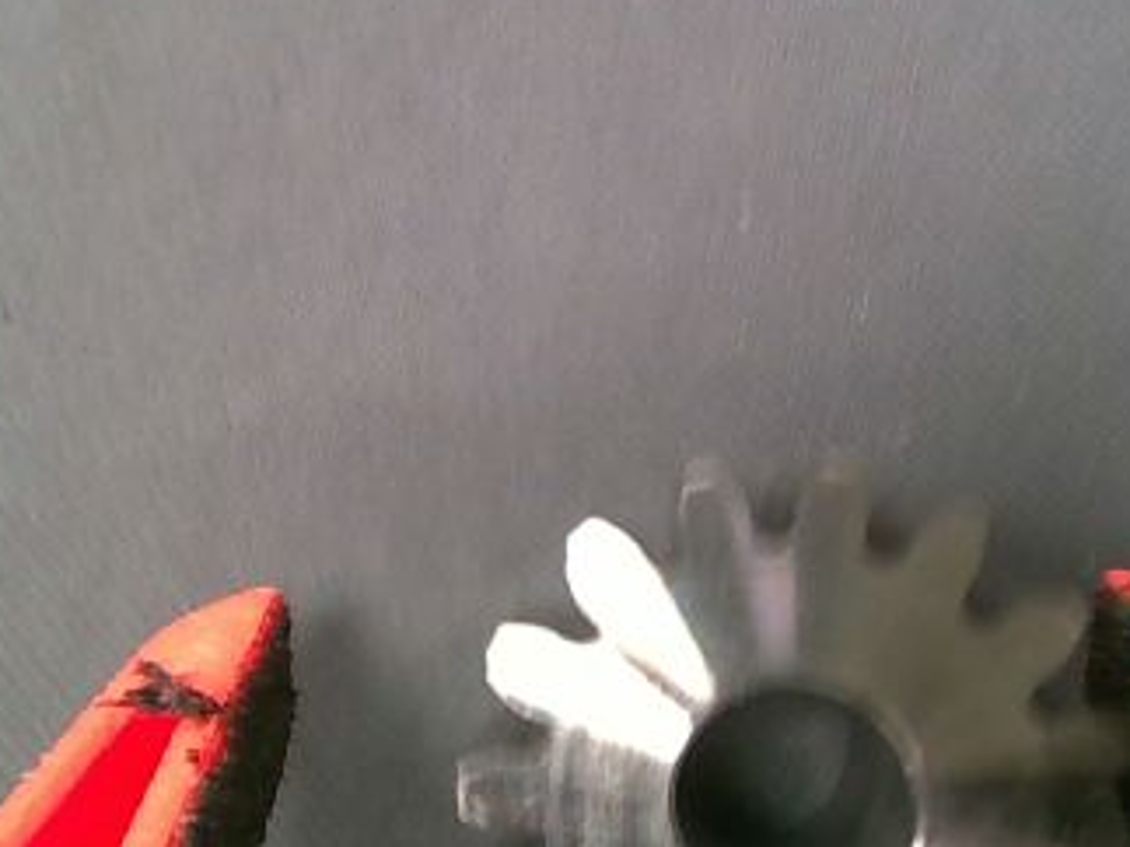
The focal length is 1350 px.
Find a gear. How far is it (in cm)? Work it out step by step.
Location: (799, 813)
Opposite edges: (460, 796), (1110, 796)
Size in pixels = 1110 - 460 = 650 px
Actual size ≈ 4.2 cm
Depth = focal length × actual size / size in pixels = 1350 × 4.2 / 650 = 8.7 cm
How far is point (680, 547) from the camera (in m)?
0.084
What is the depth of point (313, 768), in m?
0.103
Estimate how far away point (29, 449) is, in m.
0.106
